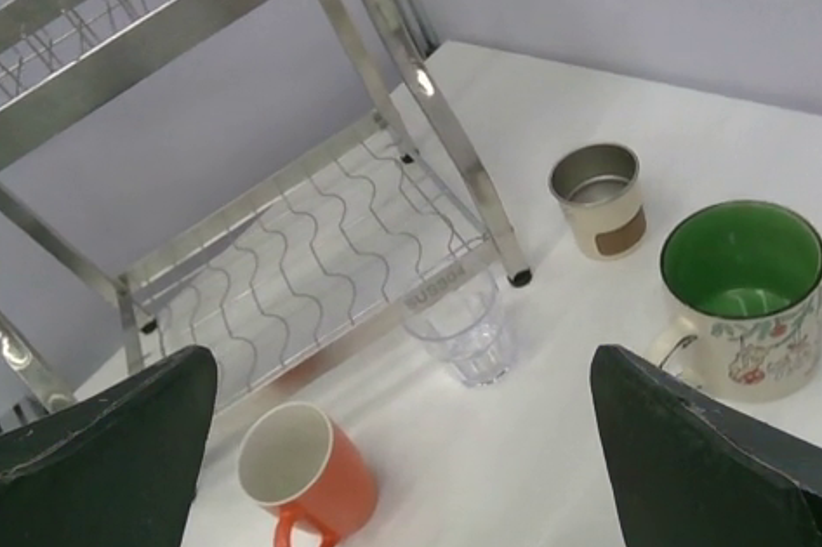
Q1. After releasing the beige cup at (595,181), which way in the camera image should the wrist move to get to the mug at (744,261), left or right?
A1. right

Q2. Going by the picture, should the beige cup be shifted left or right to make it less off-centre?
A2. left

Q3. In photo terms, if a rope tied to the mug is pulled leftwards, does the mug move toward the centre or away from the centre?
A3. toward the centre

